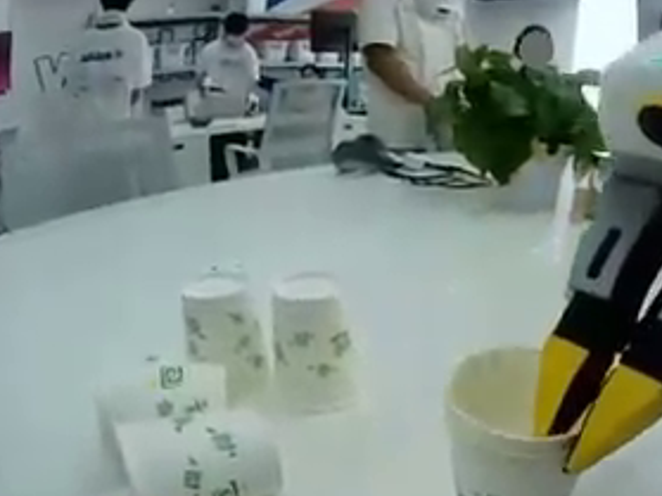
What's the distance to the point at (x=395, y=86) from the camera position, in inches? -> roughly 64.4 inches
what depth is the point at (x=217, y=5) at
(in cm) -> roughly 532.1 centimetres
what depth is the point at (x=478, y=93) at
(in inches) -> roughly 33.0 inches
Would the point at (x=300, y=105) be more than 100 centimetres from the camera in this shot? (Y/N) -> Y
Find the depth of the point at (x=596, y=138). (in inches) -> roughly 30.9 inches
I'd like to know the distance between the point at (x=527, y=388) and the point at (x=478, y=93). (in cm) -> roughly 72.1 centimetres
